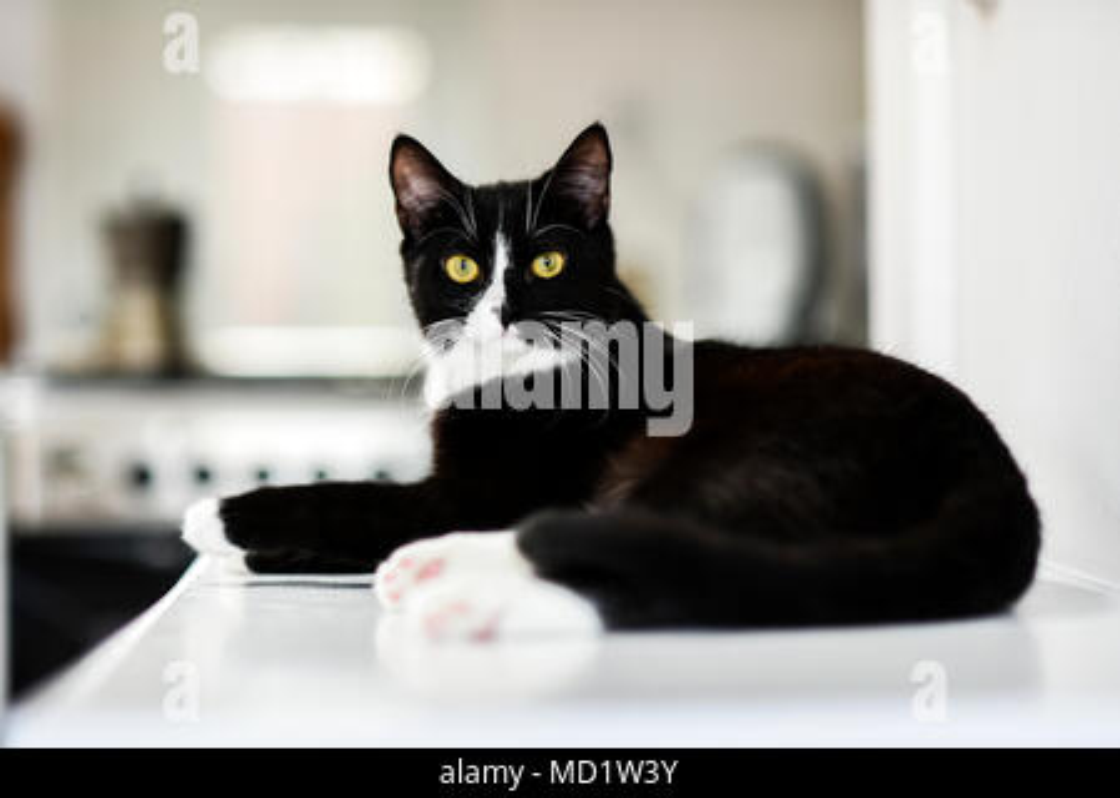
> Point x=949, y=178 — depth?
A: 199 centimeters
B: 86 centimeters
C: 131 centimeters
C
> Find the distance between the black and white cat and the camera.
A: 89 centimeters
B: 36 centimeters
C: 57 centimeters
A
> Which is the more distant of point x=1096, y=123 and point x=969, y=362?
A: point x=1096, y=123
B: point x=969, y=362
B
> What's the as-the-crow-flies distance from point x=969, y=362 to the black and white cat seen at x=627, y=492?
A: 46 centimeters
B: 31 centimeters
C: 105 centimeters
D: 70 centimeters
A
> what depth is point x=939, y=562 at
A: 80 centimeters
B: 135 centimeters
A
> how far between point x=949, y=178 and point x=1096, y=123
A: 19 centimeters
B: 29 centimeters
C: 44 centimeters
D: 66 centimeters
B
